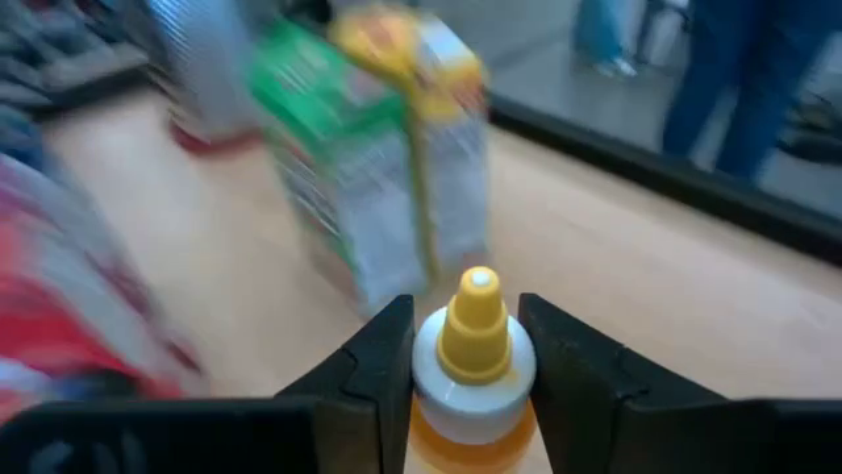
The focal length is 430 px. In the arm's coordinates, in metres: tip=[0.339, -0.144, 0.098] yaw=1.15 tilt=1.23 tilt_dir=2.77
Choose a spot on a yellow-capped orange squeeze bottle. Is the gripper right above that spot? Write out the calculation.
Yellow-capped orange squeeze bottle: at (475, 362)
Going straight down, the gripper lands: below the picture
Gap right in the picture: about 0.002 m
Gap up in the picture: about -0.024 m (as if seen from straight overhead; perspective puts the point's pixel above the landing spot)
Picture right, in the arm's axes = (cos(yaw), sin(yaw)) = (cos(1.15), sin(1.15)) = (0.408, 0.913)
Picture up, in the arm's axes = (-sin(yaw), cos(yaw)) = (-0.913, 0.408)
Move = gap right * picture right + gap up * picture up = 0.002 * (0.408, 0.913) + (-0.024) * (-0.913, 0.408) = (0.023, -0.008) m
New position = tip + move = (0.339, -0.144) + (0.023, -0.008) = (0.362, -0.152) m
Length of the move = sqrt(0.023^2 + (-0.008)^2) = 0.024 m
Lined up (within 0.02 m)? 0.024 >= 0.02, so no
